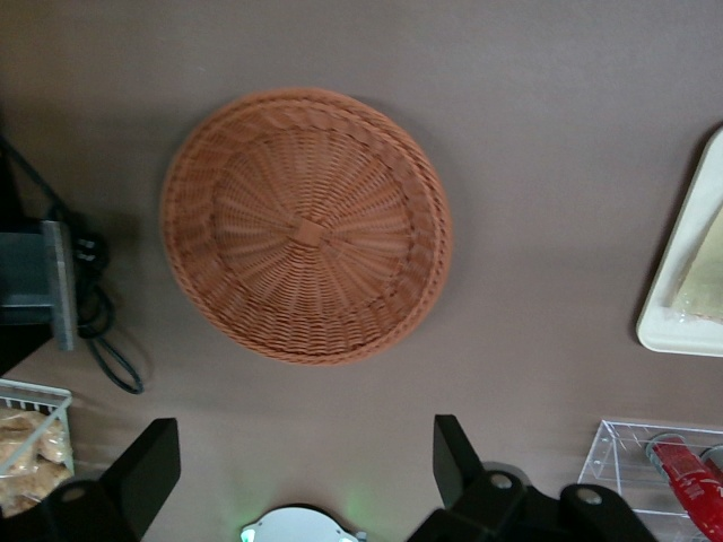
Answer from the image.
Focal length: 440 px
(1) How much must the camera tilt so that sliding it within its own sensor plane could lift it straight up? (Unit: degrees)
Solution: 66
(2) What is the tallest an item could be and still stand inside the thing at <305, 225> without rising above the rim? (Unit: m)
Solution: 0.046
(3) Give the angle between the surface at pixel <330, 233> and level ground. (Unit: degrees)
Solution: 2
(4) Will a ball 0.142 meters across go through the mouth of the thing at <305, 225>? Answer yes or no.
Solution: Yes.
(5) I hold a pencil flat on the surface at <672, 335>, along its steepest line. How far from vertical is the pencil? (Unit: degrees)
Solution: 89
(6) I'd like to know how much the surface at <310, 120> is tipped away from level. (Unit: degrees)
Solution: 59
